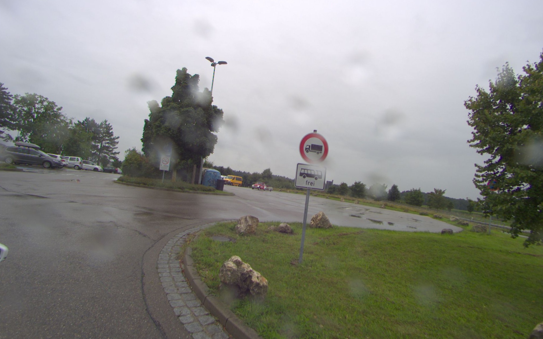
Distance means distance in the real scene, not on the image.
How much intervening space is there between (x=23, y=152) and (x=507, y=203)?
35722mm

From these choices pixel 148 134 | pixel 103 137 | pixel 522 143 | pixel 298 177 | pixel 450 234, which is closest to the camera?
pixel 298 177

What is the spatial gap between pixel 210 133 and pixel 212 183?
5.47m

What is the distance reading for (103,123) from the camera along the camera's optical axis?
7074 cm

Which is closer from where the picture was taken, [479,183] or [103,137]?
[479,183]

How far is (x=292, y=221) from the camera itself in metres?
9.83

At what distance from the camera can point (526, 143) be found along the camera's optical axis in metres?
5.31

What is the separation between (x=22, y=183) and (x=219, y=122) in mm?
10672

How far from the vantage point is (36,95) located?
200 ft

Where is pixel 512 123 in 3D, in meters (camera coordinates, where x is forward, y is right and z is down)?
(6.43, 5.51, -1.01)

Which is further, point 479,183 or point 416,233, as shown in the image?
point 416,233

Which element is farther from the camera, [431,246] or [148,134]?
[148,134]

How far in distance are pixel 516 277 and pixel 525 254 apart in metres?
4.29

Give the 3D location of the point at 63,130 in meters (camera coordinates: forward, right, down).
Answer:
(58.96, -43.43, -7.82)

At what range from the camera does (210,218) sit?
340 inches

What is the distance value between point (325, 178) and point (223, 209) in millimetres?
6496

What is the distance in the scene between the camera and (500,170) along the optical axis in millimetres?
6522

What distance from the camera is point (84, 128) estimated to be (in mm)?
61901

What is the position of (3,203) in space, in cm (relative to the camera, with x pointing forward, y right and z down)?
(718, -684, 84)

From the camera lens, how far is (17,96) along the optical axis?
5937 cm

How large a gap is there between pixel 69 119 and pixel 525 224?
70.5 meters

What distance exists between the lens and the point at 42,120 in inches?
2509

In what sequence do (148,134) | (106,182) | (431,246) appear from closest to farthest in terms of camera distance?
1. (431,246)
2. (106,182)
3. (148,134)
